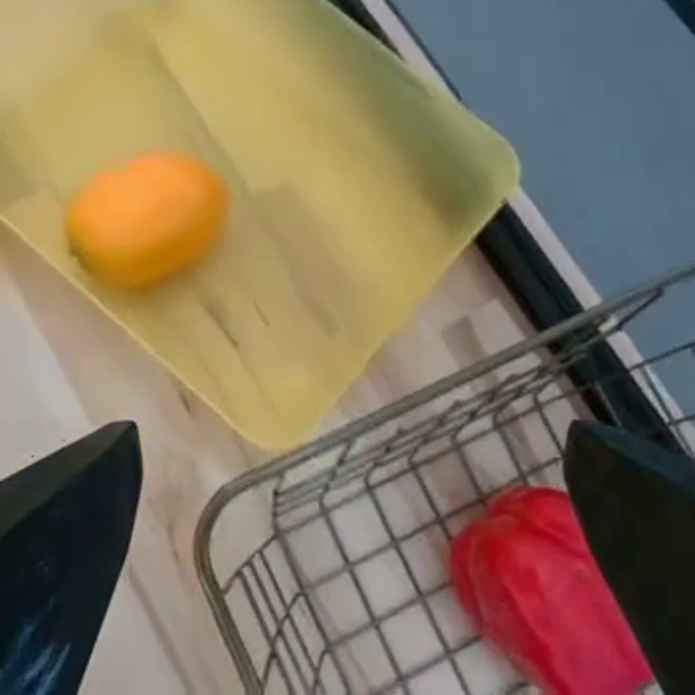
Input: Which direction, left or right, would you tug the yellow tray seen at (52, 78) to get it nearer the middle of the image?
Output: Right.
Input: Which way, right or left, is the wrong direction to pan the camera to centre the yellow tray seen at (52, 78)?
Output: Right.
